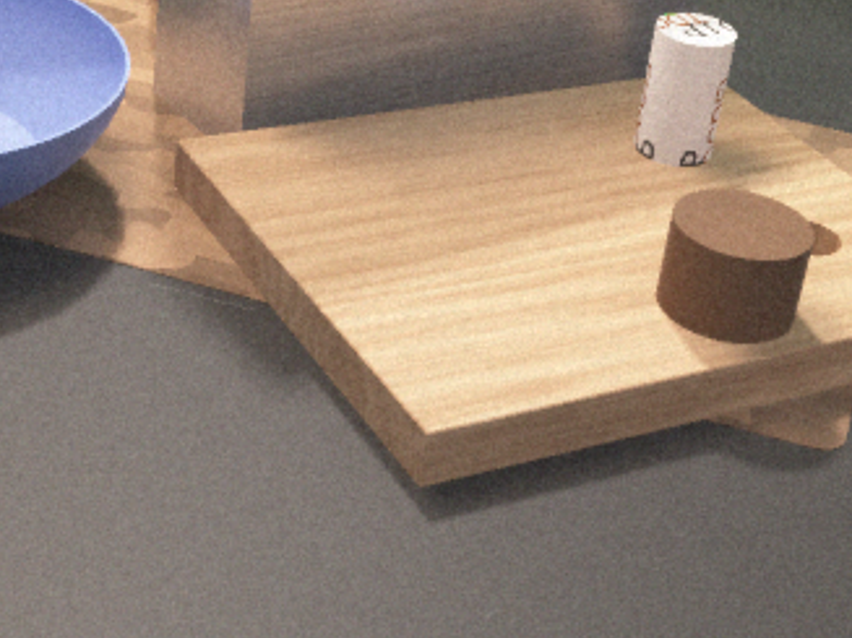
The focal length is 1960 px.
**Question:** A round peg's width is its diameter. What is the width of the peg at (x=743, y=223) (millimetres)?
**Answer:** 40 mm

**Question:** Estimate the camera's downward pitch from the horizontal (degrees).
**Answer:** 32°

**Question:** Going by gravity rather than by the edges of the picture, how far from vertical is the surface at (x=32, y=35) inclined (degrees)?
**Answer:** 33°

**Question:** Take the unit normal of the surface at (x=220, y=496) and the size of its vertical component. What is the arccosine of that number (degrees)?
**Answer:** 0°

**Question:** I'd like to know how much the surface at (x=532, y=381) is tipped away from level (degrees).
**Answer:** 0°

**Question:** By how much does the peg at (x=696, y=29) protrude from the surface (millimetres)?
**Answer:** 43 mm

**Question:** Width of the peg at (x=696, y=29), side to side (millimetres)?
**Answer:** 25 mm

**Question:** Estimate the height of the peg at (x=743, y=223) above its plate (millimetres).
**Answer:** 27 mm

